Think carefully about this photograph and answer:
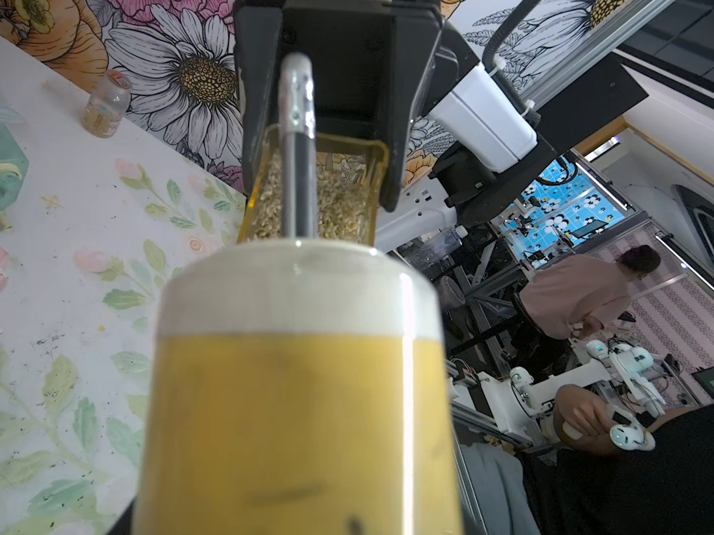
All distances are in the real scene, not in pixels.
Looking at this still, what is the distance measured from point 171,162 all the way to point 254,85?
0.568m

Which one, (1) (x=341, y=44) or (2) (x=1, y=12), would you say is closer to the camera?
(1) (x=341, y=44)

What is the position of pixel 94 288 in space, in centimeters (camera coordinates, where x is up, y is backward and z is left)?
(-2.5, -37.5, 32.2)

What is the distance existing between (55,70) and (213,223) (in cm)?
39.3

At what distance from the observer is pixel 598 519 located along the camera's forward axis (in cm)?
91.0

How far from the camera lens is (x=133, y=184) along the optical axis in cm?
49.5

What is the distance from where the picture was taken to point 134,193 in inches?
19.23

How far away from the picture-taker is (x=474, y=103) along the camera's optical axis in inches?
13.33

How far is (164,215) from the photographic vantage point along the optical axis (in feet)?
1.691

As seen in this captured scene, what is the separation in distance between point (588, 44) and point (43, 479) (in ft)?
3.188

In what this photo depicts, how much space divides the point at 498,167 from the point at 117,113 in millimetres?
553

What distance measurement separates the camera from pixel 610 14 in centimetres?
66.1

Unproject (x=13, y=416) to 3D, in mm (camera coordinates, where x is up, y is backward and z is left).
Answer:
(-127, -269, 309)

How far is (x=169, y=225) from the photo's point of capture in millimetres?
512

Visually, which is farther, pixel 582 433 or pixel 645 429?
pixel 582 433

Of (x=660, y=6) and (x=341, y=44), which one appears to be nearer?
(x=341, y=44)

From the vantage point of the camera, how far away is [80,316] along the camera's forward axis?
13.72 inches
